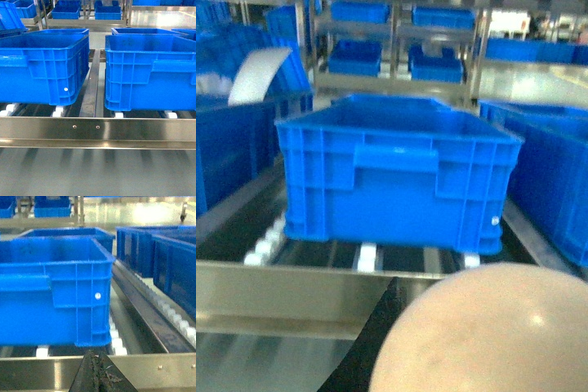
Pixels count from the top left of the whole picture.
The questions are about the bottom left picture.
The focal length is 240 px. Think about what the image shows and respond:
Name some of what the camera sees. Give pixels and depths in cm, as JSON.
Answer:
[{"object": "white rollers", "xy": [43, 351], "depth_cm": 43.6}, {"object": "blue crate", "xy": [24, 292], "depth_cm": 39.2}]

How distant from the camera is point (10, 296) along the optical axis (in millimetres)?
392

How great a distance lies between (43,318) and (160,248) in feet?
1.68

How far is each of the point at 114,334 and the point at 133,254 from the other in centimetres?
53.3

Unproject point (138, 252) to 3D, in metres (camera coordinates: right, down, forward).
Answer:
(0.147, -0.157, 0.930)

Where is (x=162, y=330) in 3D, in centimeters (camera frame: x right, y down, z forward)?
(13.2, 7.7, 51.3)

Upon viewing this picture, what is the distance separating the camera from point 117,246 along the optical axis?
1154mm

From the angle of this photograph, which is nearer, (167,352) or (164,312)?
(167,352)

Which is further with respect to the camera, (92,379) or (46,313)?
(46,313)

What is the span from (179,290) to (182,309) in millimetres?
54

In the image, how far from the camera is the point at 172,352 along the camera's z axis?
43.6 cm

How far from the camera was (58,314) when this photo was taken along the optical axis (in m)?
0.42

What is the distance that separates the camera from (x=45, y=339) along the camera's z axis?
43.6 cm

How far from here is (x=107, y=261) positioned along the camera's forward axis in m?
0.39

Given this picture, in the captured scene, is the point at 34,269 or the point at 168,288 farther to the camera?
the point at 168,288

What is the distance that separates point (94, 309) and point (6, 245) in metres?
0.49

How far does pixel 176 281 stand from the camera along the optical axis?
70.2cm

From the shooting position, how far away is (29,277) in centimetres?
36.9
